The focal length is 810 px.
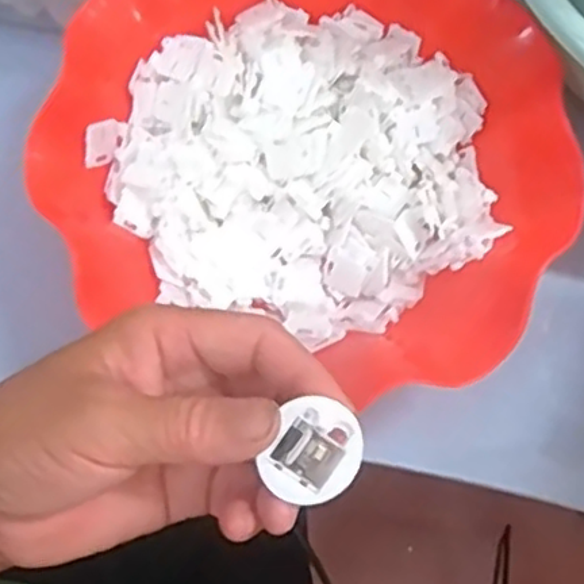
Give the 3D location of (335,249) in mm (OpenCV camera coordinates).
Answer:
(21, -20, 381)

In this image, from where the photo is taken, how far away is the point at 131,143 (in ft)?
1.19

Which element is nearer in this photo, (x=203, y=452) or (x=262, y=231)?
(x=203, y=452)

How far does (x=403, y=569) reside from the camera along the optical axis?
41.07 inches

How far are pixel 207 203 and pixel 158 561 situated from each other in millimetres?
292

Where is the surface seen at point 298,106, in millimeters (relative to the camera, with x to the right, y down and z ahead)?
(3, -87, 378)

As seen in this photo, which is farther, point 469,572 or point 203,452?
point 469,572

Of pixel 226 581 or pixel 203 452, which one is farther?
pixel 226 581

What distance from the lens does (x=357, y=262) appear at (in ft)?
1.24

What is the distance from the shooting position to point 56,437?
0.770 ft

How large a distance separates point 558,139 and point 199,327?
0.19 m

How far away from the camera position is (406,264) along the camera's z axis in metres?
0.38

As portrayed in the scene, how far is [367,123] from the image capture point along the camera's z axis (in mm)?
376

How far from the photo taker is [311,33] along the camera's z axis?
387 millimetres

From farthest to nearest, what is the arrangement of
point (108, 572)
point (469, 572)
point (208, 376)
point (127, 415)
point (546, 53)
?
1. point (469, 572)
2. point (108, 572)
3. point (546, 53)
4. point (208, 376)
5. point (127, 415)

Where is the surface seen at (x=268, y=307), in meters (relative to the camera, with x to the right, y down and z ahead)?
(-0.011, 0.007, 0.374)

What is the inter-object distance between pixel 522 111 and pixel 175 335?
0.646ft

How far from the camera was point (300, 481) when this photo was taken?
0.25m

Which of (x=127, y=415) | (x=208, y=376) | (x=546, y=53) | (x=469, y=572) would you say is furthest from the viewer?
(x=469, y=572)

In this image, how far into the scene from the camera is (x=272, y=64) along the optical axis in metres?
0.38

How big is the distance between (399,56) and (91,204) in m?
0.16

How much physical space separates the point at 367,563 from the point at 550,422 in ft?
2.35

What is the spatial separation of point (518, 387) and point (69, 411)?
0.23 meters
